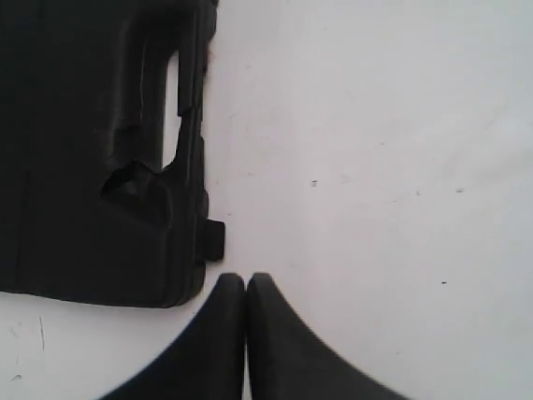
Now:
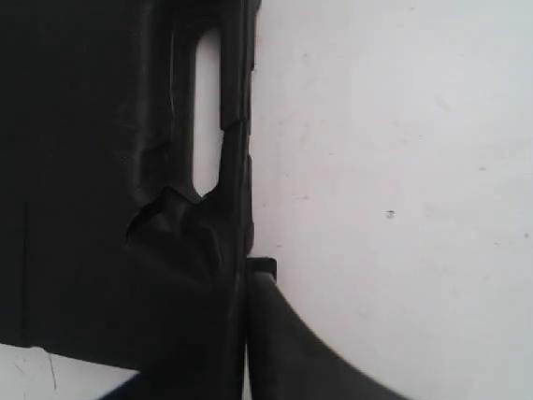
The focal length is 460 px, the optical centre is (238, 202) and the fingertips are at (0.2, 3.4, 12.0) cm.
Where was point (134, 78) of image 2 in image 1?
[111, 75]
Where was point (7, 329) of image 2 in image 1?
[4, 277]
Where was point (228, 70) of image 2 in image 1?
[184, 69]
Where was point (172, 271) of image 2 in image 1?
[136, 221]
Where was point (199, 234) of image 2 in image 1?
[158, 193]
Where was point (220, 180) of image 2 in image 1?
[176, 155]
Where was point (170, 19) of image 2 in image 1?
[141, 33]
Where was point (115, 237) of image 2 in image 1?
[91, 195]
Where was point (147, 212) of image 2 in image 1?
[119, 179]
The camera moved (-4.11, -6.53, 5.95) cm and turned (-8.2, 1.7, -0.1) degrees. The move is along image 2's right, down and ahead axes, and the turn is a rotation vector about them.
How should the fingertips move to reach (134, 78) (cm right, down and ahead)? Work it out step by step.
Same point in image 1: (111, 75)
Lens distortion: small
Corrected for the turn = (111, 75) rotated by (8.2, -1.7, 0.1) degrees = (89, -1)
Disparity in y = -1 − 78 = -79 px
Pixels from centre = -1 − 202 = -203 px
Depth = (focal length × move down − pixels from centre × move ahead) / disparity = (460 × (-6.53) − (-203) × 5.95) / (-79) = (-3003.8 − (-1207.85)) / (-79) = -1795.95 / (-79) = 22.7 cm
Right of the camera = (x − centre x) × depth / focal length = (134 − 238) × 22.7 / 460 = -5.1 cm
Down from the camera = (y − centre y) × depth / focal length = (78 − 202) × 22.7 / 460 = -6.1 cm
Offset = (right, down, depth) − fingertips = (-5.1, -6.1, 22.7) − (0.2, 3.4, 12.0) = (-5.3, -9.5, 10.7) cm
If I closed now, would that point be between the fingertips? no
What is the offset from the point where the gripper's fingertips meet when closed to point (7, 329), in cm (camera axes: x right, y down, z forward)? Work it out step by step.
Same point in image 1: (4, 277)
Lens distortion: small
Corrected for the turn = (4, 277) rotated by (8.2, -1.7, 0.1) degrees = (-10, 211)
Disparity in y = 211 − 329 = -118 px
Pixels from centre = 211 − 202 = 9 px
Depth = (focal length × move down − pixels from centre × move ahead) / disparity = (460 × (-6.53) − 9 × 5.95) / (-118) = (-3003.8 − 53.55) / (-118) = -3057.35 / (-118) = 25.9 cm
Right of the camera ≈ -12.8 cm
Down from the camera ≈ 7.1 cm
Offset = (right, down, depth) − fingertips = (-12.8, 7.1, 25.9) − (0.2, 3.4, 12.0) = (-13.0, 3.7, 13.9) cm
If I closed now, would that point be between the fingertips? no
